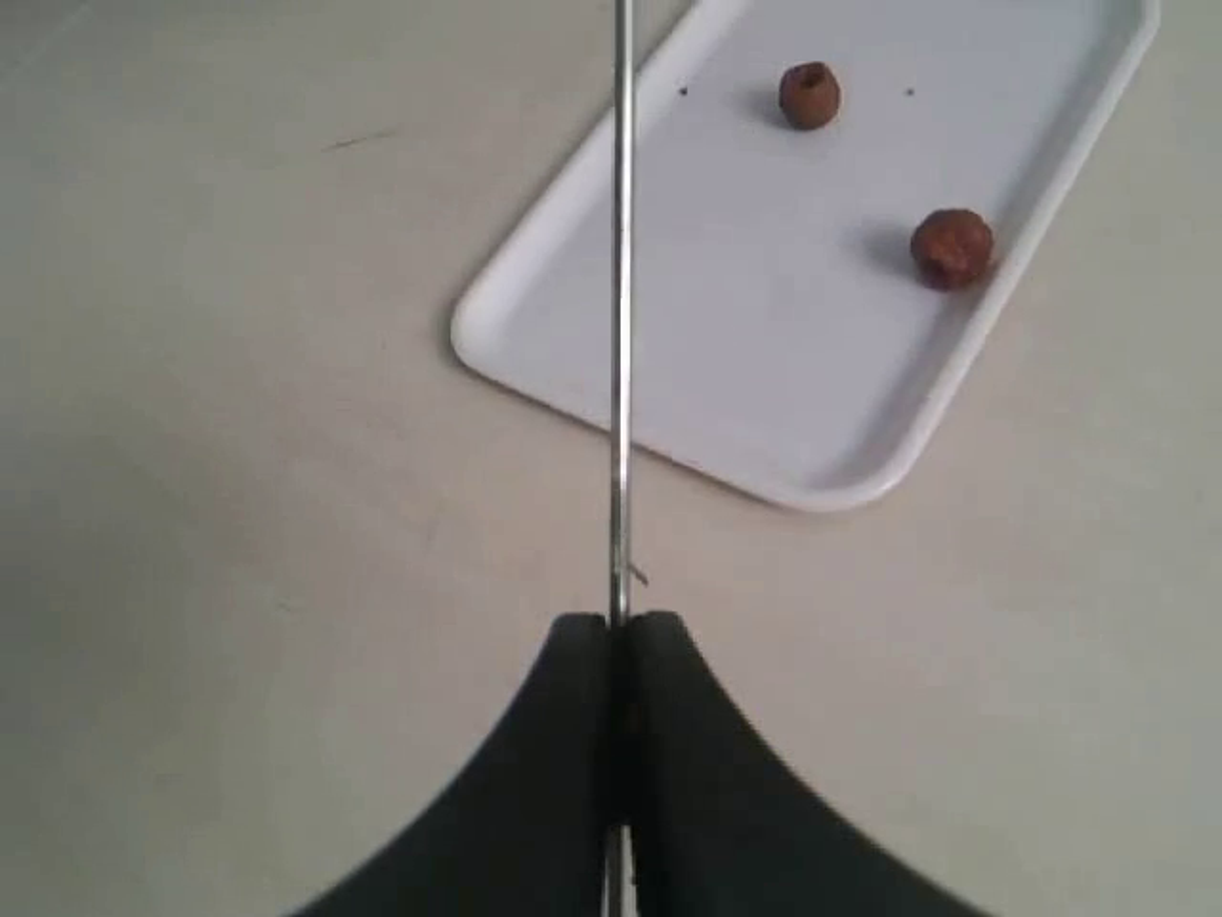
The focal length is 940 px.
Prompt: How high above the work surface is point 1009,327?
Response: It's 0 millimetres up.

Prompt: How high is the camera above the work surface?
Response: It's 275 millimetres up.

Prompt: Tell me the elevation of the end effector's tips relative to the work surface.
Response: The tips are 162 millimetres up.

